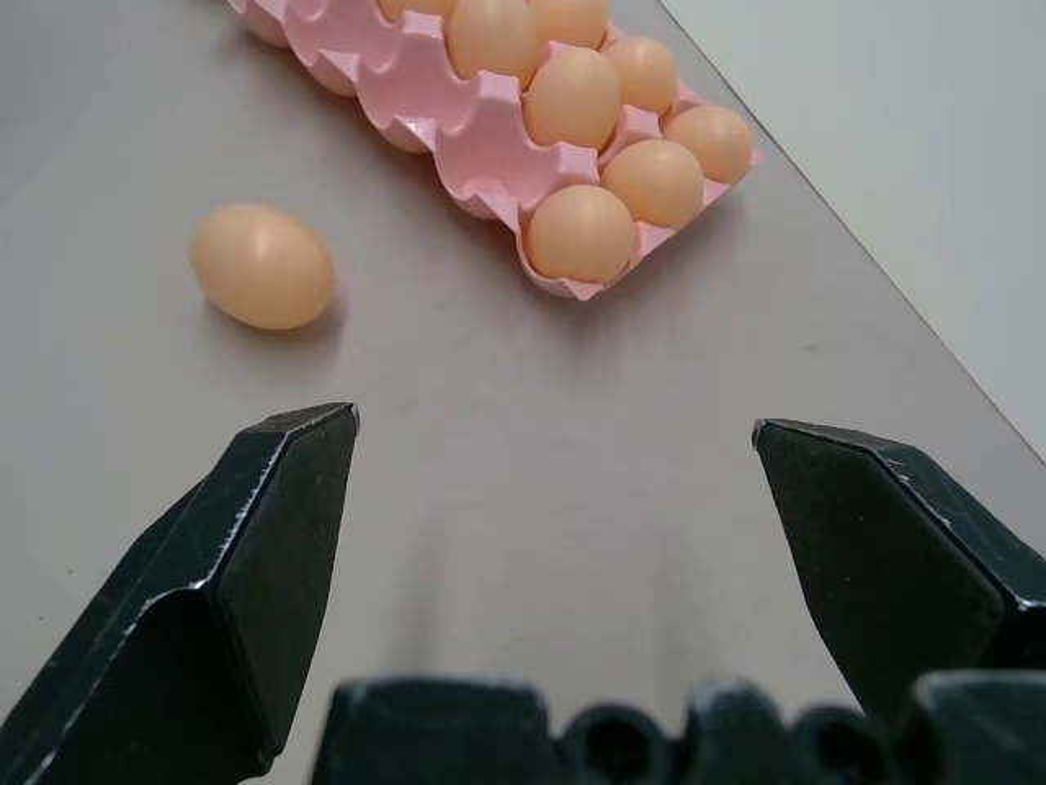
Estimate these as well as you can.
Determine the physical width of the smooth pale orange-tan egg at x=582, y=229. A rough figure will do. Spell it out.
Four centimetres.

What's the 3D distance the smooth pale orange-tan egg at x=582, y=229 to the pink moulded egg carton at x=466, y=121? A rough figure will do. Spell it out.
Seven centimetres.

Could you estimate how far the smooth pale orange-tan egg at x=582, y=229 is from the camera? A rough figure will do. Spell it out.
Twenty-three centimetres.

